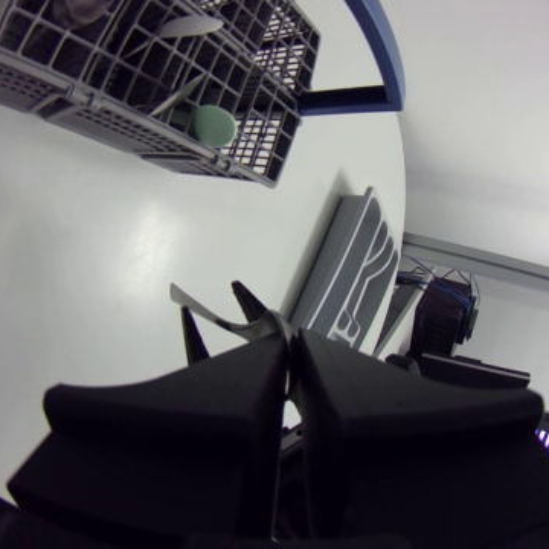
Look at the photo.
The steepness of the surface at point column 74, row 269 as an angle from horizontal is 0 degrees.
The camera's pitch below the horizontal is 35 degrees.
